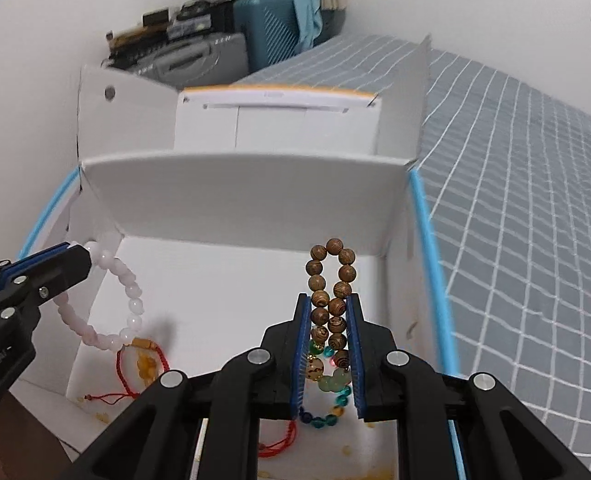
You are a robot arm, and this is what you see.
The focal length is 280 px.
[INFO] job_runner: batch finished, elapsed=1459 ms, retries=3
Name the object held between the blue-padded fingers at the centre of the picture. It is a brown bead bracelet.
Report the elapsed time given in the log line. The elapsed time was 1459 ms.
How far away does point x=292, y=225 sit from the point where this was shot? Around 26.6 centimeters.
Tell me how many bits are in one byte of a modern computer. Eight bits.
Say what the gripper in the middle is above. It is above an open white box.
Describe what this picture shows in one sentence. A gripper holds a string of brown beads over an open white box containing other bracelets, beside a grey surface with a white grid pattern.
